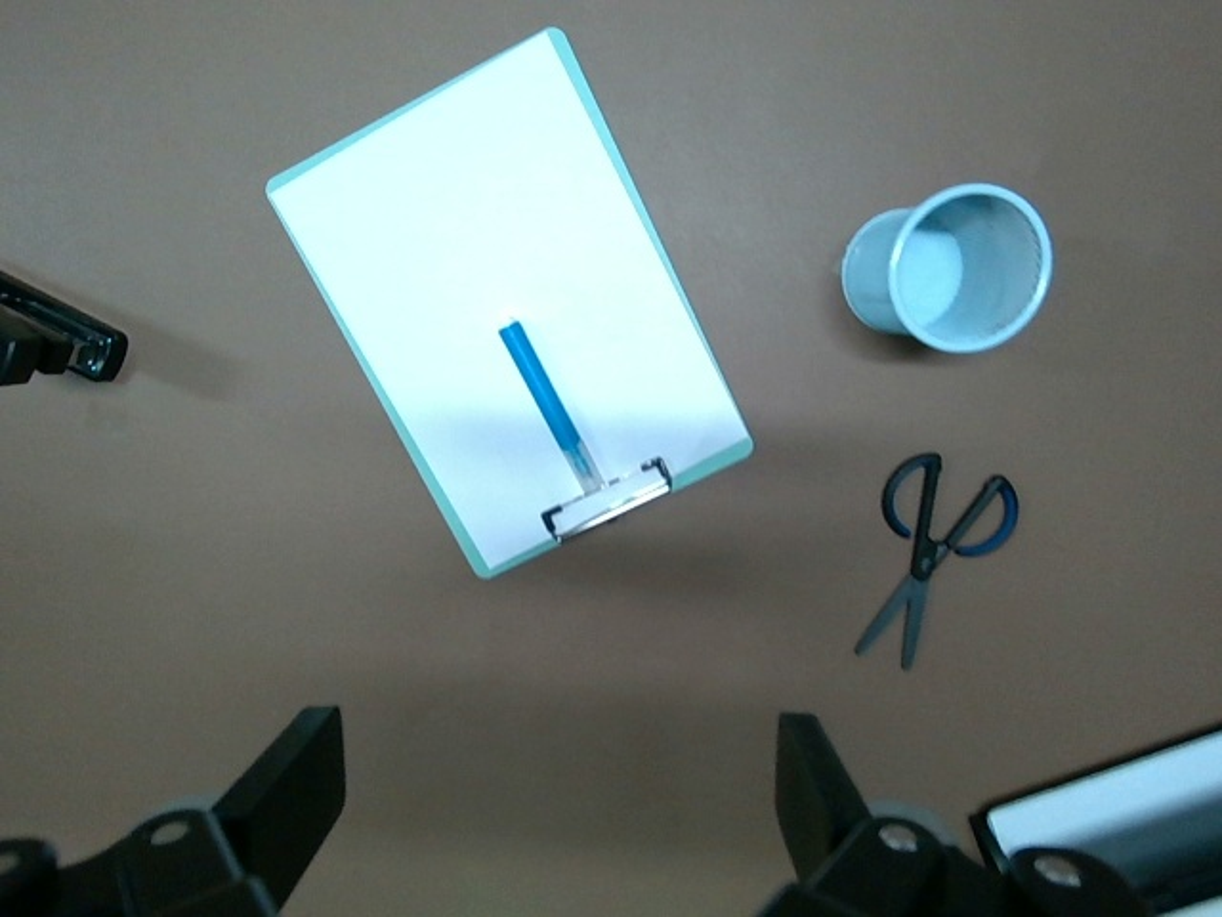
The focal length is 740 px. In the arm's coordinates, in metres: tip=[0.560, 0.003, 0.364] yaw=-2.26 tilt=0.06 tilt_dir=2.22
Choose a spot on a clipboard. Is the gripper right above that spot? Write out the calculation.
Clipboard: at (482, 211)
Going straight down, the gripper lands at: (602, 456)
Offset right in the picture ≈ -0.077 m
Offset up in the picture ≈ 0.167 m
Picture right, in the arm's axes = (cos(yaw), sin(yaw)) = (cos(-2.26), sin(-2.26)) = (-0.636, -0.772)
Picture up, in the arm's axes = (-sin(yaw), cos(yaw)) = (0.772, -0.636)
Move = offset right * picture right + offset up * picture up = -0.077 * (-0.636, -0.772) + 0.167 * (0.772, -0.636) = (0.178, -0.047) m
Target = tip + move = (0.560, 0.003) + (0.178, -0.047) = (0.738, -0.044) m
Distance to move = sqrt(0.178^2 + (-0.047)^2) = 0.184 m
Lined up (within 0.02 m)? 0.184 >= 0.02, so no
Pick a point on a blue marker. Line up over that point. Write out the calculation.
Blue marker: at (516, 339)
Going straight down, the gripper lands at: (602, 456)
Offset right in the picture ≈ -0.055 m
Offset up in the picture ≈ 0.083 m
Picture right, in the arm's axes = (cos(yaw), sin(yaw)) = (cos(-2.26), sin(-2.26)) = (-0.636, -0.772)
Picture up, in the arm's axes = (-sin(yaw), cos(yaw)) = (0.772, -0.636)
Move = offset right * picture right + offset up * picture up = -0.055 * (-0.636, -0.772) + 0.083 * (0.772, -0.636) = (0.099, -0.010) m
Target = tip + move = (0.560, 0.003) + (0.099, -0.010) = (0.659, -0.007) m
Distance to move = sqrt(0.099^2 + (-0.010)^2) = 0.100 m
Lined up before the move (within 0.02 m)? 0.100 >= 0.02, so no
